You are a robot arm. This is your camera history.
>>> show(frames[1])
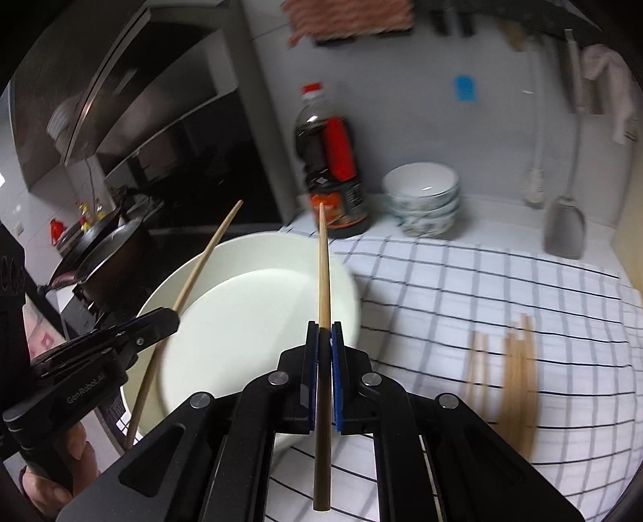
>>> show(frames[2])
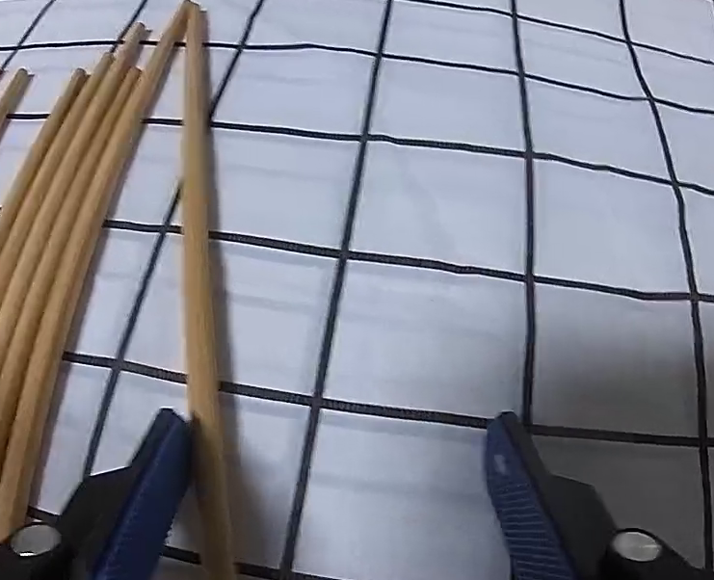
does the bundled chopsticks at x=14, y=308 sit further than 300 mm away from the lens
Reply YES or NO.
NO
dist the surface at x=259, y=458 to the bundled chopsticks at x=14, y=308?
about 74 mm
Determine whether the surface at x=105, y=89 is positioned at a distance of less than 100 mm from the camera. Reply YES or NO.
NO
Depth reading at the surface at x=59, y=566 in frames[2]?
about 68 mm
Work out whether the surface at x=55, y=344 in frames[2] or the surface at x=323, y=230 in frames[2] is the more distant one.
the surface at x=323, y=230 in frames[2]
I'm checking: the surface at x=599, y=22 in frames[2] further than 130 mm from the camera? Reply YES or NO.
YES
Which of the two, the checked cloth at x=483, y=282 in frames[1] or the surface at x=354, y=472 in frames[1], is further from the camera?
the checked cloth at x=483, y=282 in frames[1]
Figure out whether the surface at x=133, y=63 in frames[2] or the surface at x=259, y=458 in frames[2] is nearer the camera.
the surface at x=259, y=458 in frames[2]
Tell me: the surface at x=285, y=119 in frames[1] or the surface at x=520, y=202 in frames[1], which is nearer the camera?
the surface at x=520, y=202 in frames[1]
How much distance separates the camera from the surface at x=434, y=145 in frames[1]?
about 344 mm
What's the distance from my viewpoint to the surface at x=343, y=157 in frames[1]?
about 331 mm
